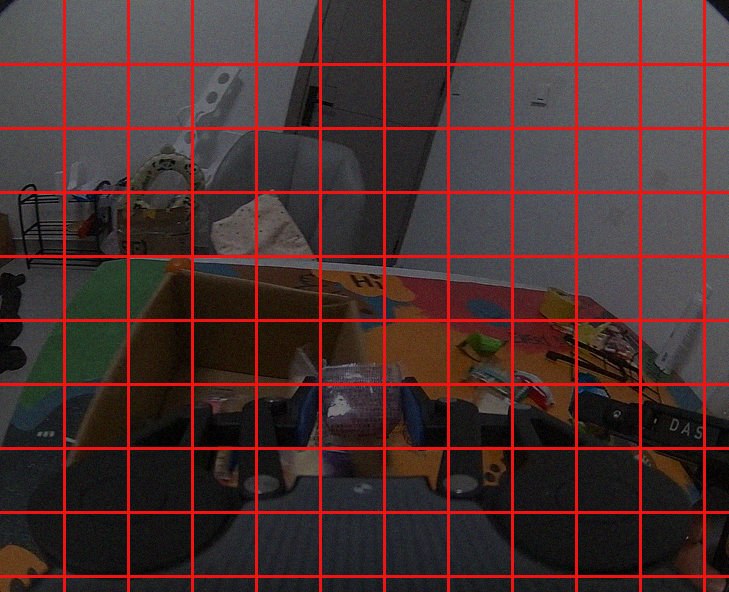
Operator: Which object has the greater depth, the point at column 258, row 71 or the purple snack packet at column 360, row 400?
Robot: the point at column 258, row 71
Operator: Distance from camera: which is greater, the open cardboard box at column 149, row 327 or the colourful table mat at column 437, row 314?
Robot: the colourful table mat
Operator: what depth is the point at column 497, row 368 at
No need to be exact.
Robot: approx. 390 mm
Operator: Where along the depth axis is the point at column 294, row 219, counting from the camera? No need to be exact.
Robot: approx. 1054 mm
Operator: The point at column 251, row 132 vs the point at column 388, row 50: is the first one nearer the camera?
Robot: yes
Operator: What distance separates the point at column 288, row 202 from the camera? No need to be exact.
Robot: approx. 1040 mm
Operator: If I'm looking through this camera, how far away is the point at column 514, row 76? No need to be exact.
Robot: approx. 1187 mm
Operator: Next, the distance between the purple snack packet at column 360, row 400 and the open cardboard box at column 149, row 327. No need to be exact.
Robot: approx. 168 mm
